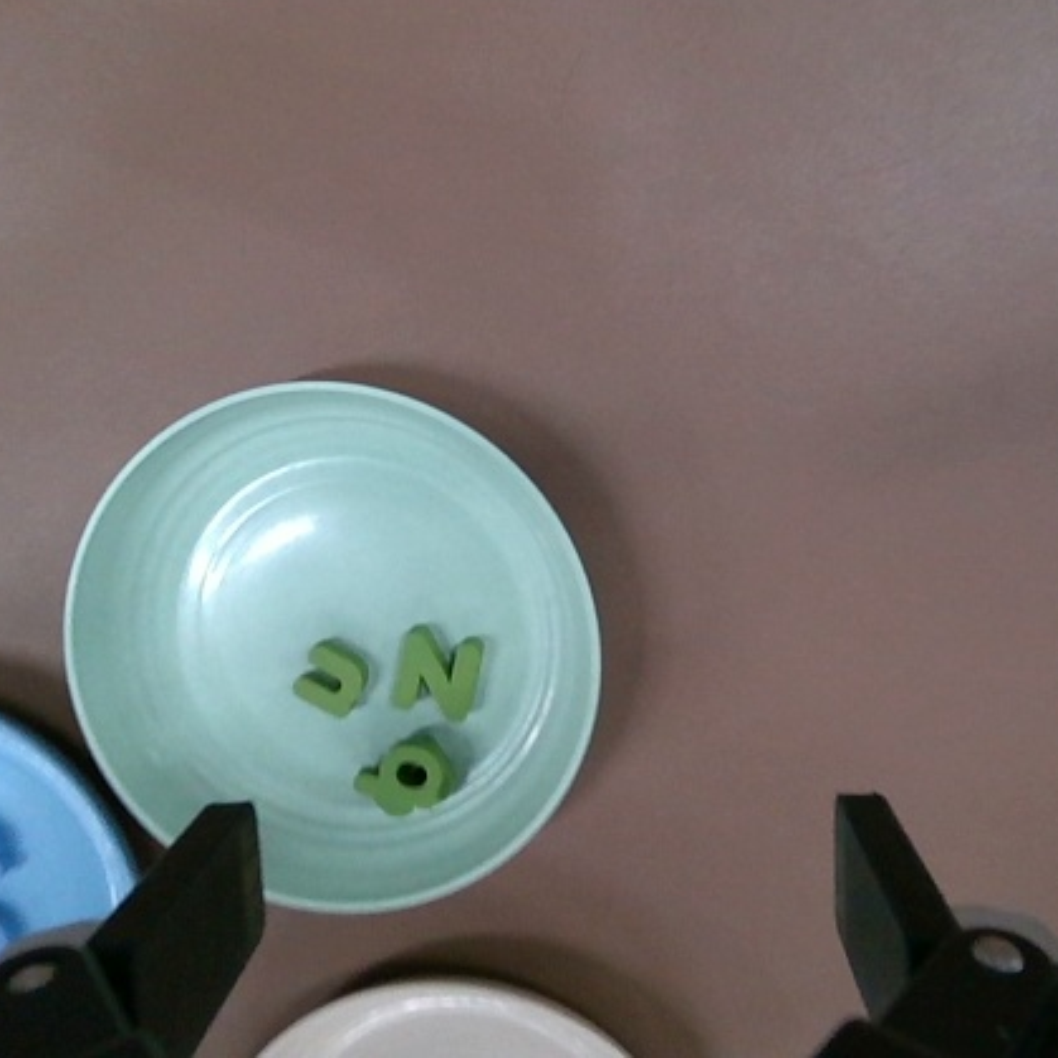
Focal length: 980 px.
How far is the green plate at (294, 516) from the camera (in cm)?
35.2
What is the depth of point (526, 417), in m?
0.365
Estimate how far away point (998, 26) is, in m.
0.338
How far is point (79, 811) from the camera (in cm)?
37.0
